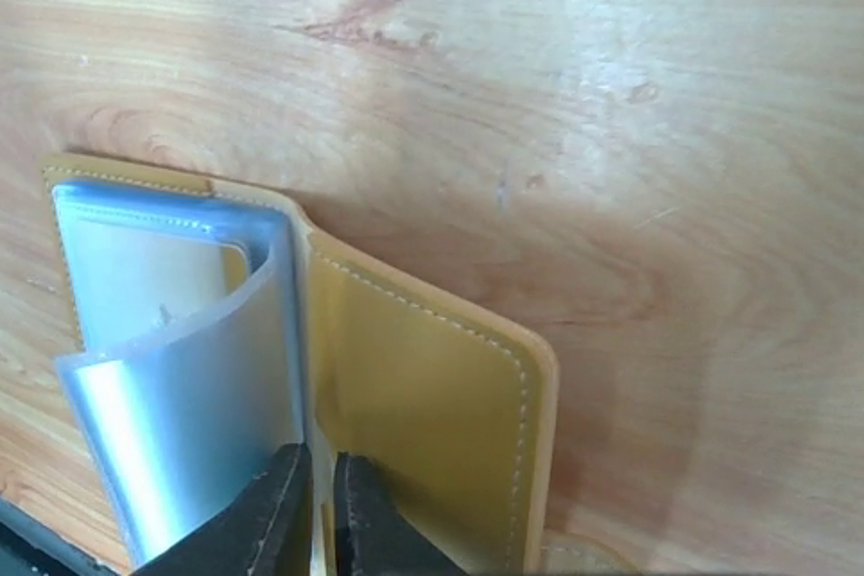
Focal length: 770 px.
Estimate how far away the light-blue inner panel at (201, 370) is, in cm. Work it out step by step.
Actual size ≈ 4.5 cm
Edges: (60, 375), (303, 367)
Size in the image = √((303 − 60)² + (375 − 367)²) = 243 px
Depth = focal length × actual size ÷ size in the image = 770 × 4.5 ÷ 243 = 14.3 cm
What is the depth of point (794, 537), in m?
0.13
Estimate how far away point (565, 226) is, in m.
0.13
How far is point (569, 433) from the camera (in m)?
0.15
